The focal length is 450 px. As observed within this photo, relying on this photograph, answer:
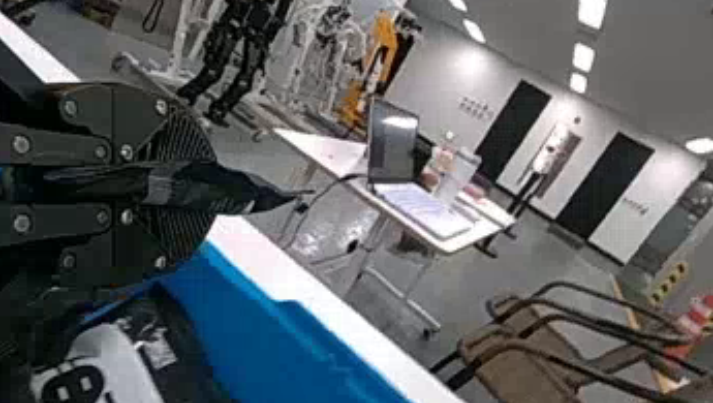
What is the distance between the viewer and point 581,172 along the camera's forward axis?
8.66m

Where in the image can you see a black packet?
(230, 189)

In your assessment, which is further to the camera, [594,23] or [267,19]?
[594,23]

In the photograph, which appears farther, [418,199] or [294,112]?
[294,112]

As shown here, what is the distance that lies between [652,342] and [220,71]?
301.0 centimetres

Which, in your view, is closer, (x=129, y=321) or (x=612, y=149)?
(x=129, y=321)

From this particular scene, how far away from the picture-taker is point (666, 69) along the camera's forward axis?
525.0 centimetres

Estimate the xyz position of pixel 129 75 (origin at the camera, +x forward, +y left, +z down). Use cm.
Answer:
(335.9, 173.1, -96.2)

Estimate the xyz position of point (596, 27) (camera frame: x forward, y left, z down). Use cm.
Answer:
(512.4, -280.1, -203.2)

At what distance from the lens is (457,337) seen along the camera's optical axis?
2402 millimetres

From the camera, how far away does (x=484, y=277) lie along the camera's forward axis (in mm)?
3714

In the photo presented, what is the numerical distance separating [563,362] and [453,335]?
1.41 metres

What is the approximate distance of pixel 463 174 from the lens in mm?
1566

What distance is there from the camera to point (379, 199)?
1.12 meters

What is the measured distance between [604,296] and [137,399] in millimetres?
2076

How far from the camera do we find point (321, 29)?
163.56 inches

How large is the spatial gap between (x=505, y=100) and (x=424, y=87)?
154.6 centimetres

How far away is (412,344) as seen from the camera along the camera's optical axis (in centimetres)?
209.3
